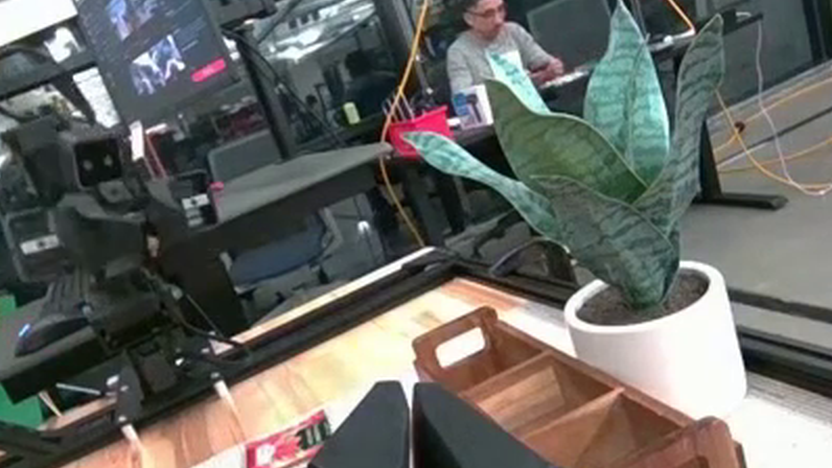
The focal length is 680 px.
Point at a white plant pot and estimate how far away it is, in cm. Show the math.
Pixel: (672, 354)
Opposite edges: (590, 363), (735, 331)
Size in pixels = sqrt((735 - 590)^2 + (363 - 331)^2) = 148 px
Real size: about 8.3 cm
Depth = focal length * real size / size in pixels = 680 * 8.3 / 148 = 38.1 cm
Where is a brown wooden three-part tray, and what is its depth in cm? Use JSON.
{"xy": [659, 458], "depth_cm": 29.1}
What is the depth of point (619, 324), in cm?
40.9
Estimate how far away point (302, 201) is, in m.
1.099
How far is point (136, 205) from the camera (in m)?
0.594
